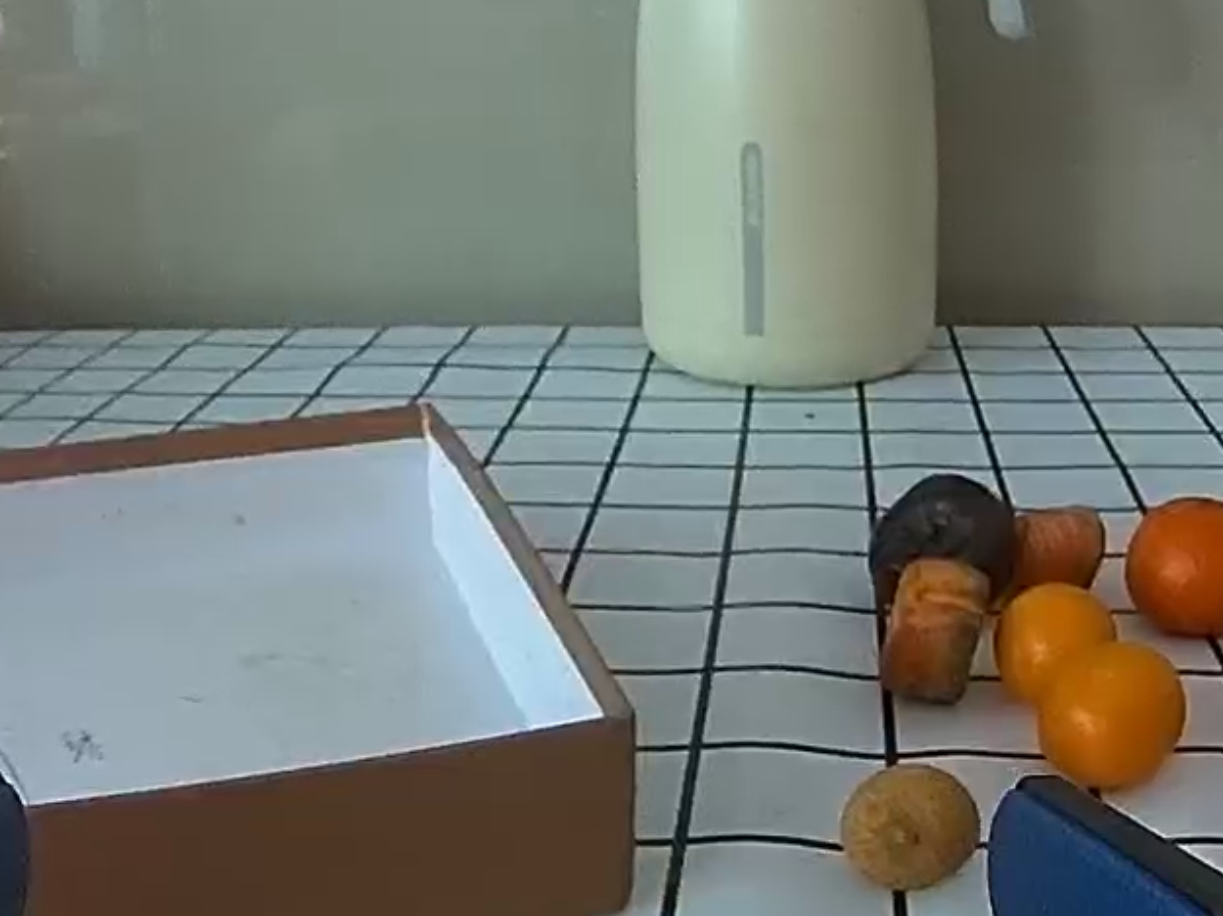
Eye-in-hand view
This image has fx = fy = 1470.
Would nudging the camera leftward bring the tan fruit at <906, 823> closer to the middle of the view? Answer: No
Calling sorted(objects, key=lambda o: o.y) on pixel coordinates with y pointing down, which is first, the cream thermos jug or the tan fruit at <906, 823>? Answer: The cream thermos jug
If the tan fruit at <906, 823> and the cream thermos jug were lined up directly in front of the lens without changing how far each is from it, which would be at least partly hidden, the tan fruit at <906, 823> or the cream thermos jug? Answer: The cream thermos jug
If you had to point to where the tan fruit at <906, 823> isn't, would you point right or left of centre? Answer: Left
